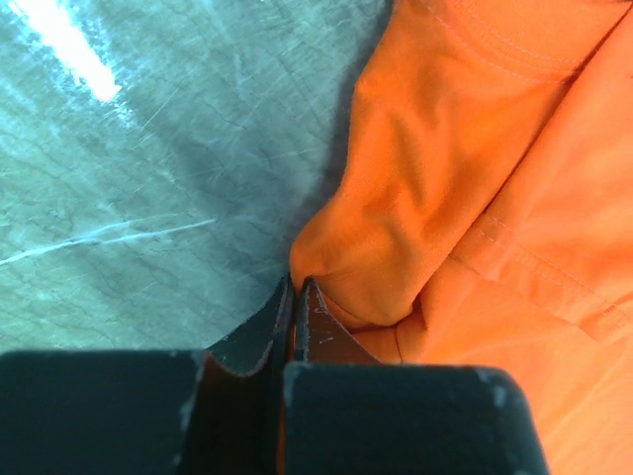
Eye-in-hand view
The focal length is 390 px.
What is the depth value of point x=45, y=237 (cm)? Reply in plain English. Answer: About 11.8 cm from the camera.
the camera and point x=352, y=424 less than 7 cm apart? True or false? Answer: True
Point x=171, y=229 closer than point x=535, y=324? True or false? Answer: True
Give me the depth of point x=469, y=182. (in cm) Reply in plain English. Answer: I'd estimate 13.2 cm.
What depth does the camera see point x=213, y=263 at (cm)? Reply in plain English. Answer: The camera is 13.8 cm from point x=213, y=263.
